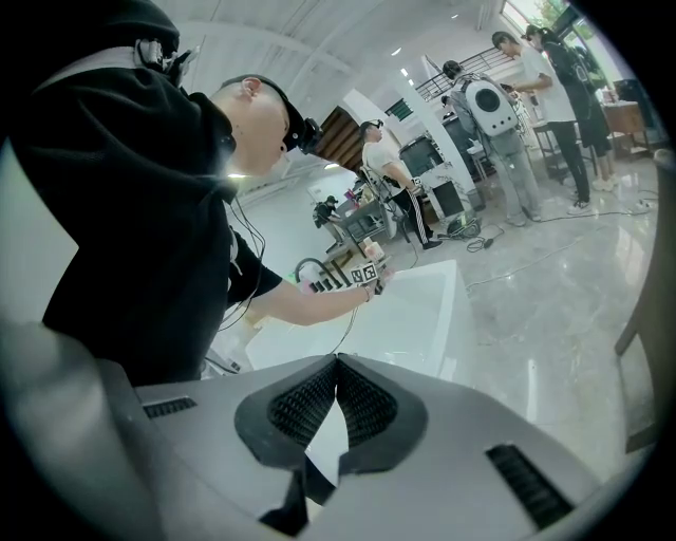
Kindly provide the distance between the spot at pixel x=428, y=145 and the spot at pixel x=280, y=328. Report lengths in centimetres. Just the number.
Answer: 319.6
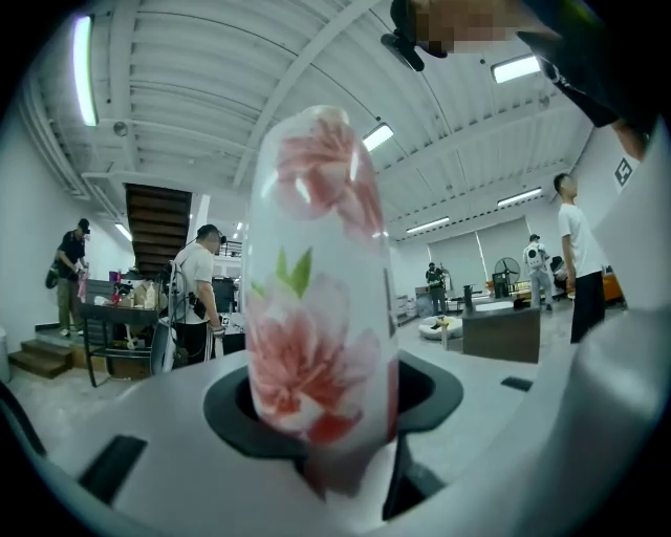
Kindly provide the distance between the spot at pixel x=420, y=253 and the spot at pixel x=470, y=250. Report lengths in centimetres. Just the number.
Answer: 168.6
